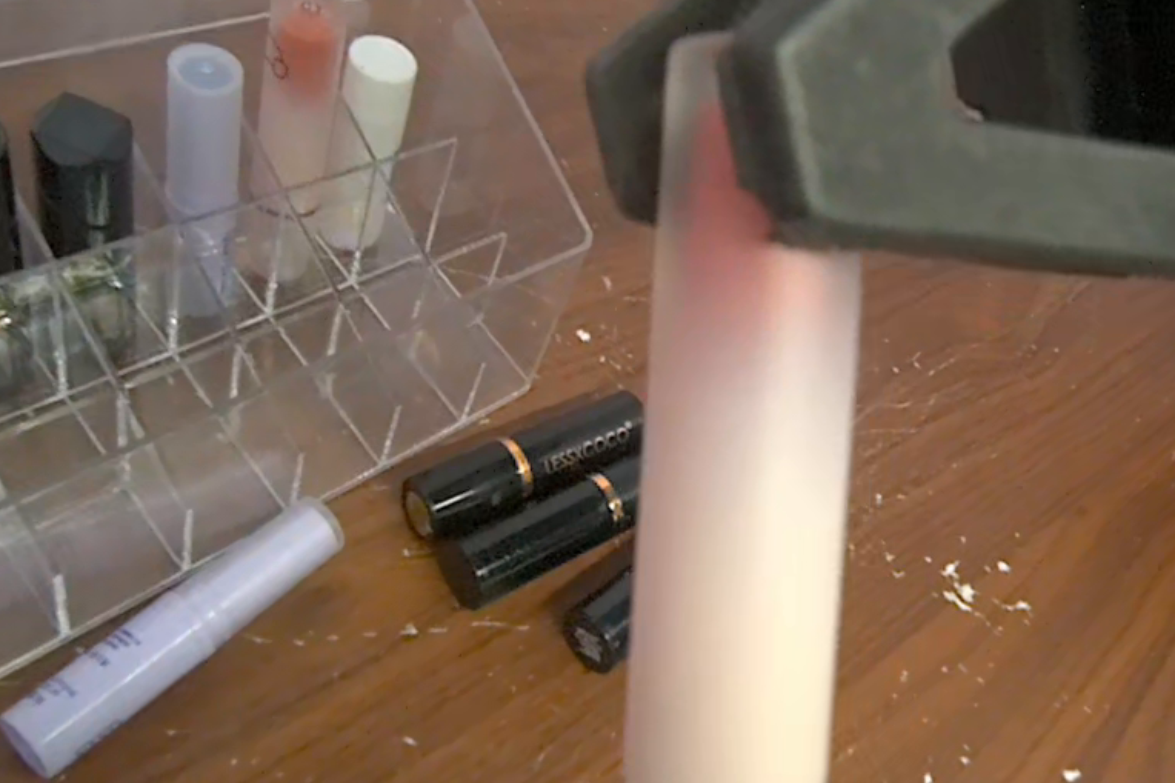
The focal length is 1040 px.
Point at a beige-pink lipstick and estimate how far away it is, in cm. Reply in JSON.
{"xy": [737, 622], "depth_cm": 8.2}
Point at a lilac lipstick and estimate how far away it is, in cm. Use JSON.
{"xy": [180, 637], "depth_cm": 24.4}
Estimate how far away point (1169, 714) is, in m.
0.39
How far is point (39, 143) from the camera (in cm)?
23.2
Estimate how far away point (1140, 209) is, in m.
0.08
